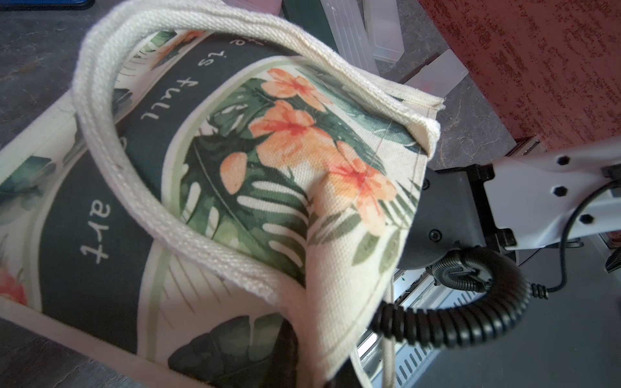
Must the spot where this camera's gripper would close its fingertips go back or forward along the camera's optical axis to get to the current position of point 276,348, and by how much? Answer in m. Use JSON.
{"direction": "back", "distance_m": 0.025}

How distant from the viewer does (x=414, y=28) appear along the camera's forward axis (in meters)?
0.511

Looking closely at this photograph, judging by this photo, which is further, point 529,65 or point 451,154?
point 529,65

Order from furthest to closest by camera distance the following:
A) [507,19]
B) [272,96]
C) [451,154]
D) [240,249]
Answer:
[507,19], [451,154], [272,96], [240,249]

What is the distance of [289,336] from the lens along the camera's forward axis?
0.074 m

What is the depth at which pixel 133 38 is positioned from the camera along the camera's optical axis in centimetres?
12.4

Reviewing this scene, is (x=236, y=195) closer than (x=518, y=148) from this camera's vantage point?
Yes

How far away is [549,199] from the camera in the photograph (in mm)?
135

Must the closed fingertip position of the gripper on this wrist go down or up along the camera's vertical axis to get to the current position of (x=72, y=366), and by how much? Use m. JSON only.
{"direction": "down", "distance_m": 0.112}

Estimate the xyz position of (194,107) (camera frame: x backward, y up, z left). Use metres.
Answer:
(-0.113, 0.041, 0.059)

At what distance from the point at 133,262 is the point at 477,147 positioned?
23.23 inches

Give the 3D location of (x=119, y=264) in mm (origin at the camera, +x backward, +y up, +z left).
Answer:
(-99, -30, 86)

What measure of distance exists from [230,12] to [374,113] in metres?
0.106

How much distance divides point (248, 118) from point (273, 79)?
3.1 cm

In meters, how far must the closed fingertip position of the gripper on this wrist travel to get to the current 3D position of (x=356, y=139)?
0.082

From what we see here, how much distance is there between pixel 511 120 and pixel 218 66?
0.721 meters

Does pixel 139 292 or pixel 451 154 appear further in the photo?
pixel 451 154

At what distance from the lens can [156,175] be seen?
0.100 m

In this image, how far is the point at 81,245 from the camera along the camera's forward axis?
0.100 meters

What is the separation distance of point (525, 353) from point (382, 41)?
0.582m

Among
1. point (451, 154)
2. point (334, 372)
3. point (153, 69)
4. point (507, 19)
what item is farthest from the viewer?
point (507, 19)

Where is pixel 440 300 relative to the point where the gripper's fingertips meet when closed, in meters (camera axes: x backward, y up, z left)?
(-0.249, -0.110, -0.210)

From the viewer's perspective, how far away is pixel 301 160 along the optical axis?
97 millimetres

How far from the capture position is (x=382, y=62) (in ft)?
1.474

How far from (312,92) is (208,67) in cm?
6.3

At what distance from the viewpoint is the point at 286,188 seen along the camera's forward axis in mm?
96

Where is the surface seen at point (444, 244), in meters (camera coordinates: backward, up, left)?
(-0.116, -0.026, -0.073)
